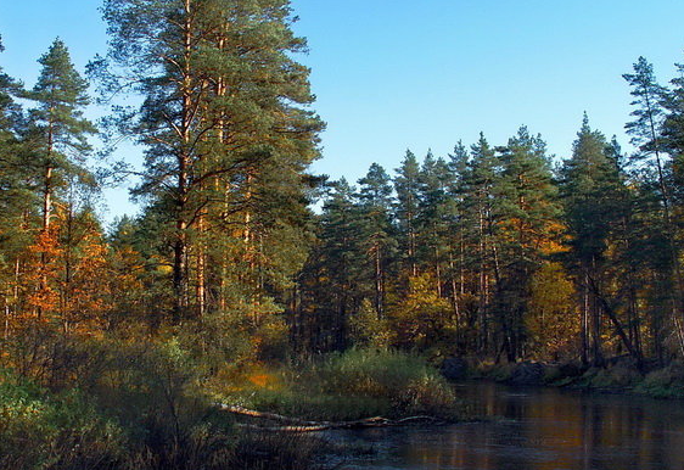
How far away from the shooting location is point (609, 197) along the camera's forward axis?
4585cm

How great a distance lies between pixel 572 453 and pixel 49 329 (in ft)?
37.4

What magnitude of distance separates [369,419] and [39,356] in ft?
38.6

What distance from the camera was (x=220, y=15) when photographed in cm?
2342

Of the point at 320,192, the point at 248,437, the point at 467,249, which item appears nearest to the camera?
the point at 248,437

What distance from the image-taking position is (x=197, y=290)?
24109mm

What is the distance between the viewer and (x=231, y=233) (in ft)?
87.7

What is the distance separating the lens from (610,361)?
1848 inches

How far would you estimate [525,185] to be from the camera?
61496 millimetres

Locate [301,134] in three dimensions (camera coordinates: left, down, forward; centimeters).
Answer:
(153, -369, 3123)

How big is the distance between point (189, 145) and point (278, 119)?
3.39 meters

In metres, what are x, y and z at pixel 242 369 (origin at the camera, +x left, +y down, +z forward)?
(2.81, 3.79, 23.59)

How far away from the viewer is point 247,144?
2495 cm

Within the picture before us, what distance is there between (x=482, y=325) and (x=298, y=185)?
37.6 m

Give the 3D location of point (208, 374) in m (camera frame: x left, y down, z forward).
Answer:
(3.27, 3.41, 20.44)

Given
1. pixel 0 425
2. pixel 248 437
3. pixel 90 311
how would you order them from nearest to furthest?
1. pixel 0 425
2. pixel 248 437
3. pixel 90 311

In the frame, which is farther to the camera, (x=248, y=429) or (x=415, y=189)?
(x=415, y=189)

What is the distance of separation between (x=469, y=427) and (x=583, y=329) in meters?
29.2

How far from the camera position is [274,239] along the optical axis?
86.1 feet

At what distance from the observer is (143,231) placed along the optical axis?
23.1 m

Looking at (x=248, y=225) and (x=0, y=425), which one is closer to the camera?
(x=0, y=425)

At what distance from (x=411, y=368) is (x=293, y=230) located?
5579mm

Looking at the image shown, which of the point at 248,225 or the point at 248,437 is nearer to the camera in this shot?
the point at 248,437
